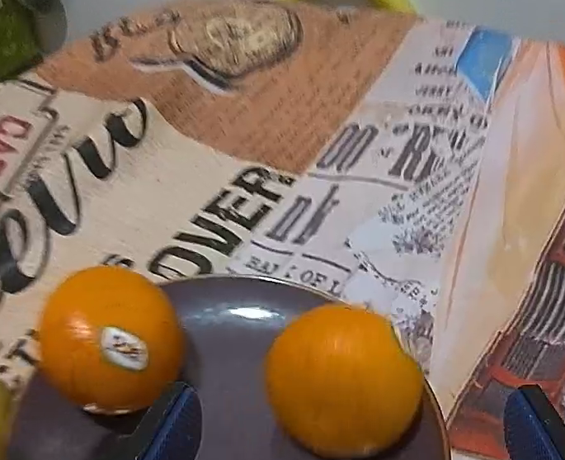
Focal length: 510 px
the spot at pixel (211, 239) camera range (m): 0.320
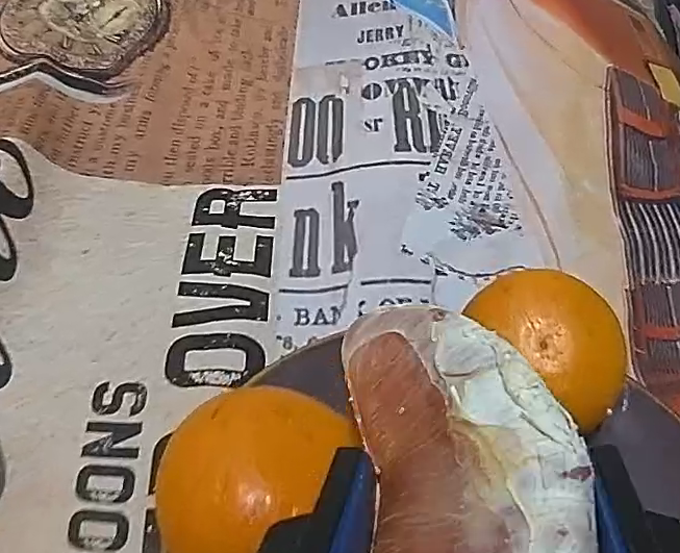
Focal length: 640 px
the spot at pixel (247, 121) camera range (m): 0.357
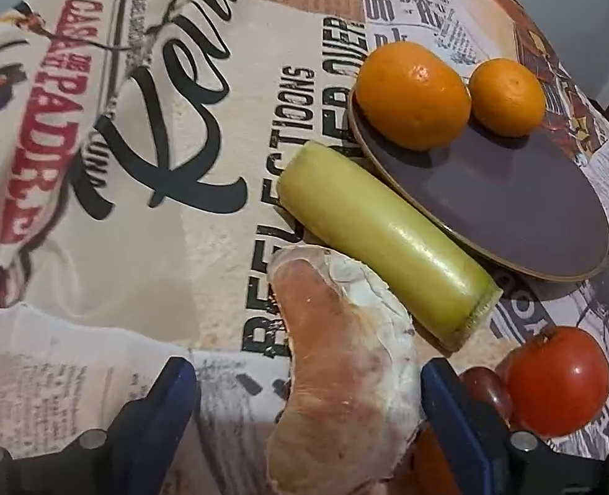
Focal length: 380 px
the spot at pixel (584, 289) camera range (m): 0.188
